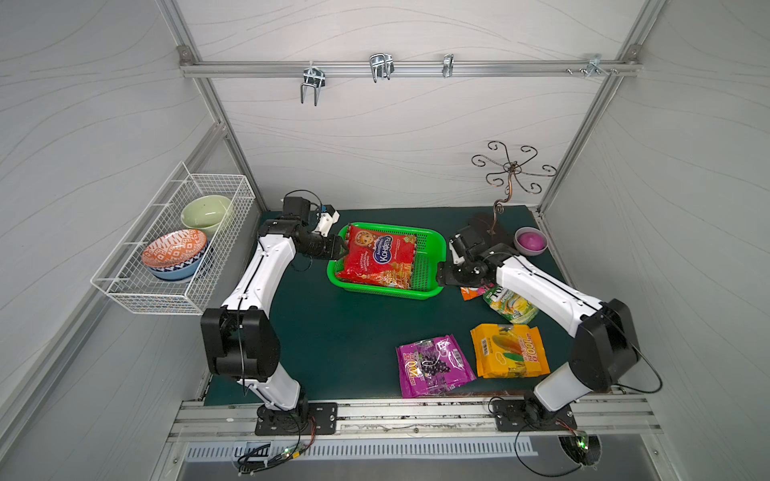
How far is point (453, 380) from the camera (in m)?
0.763
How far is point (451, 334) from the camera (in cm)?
83.5
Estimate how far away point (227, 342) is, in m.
0.477
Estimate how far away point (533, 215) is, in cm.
123.6
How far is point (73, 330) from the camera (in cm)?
49.6
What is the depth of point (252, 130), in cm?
99.1
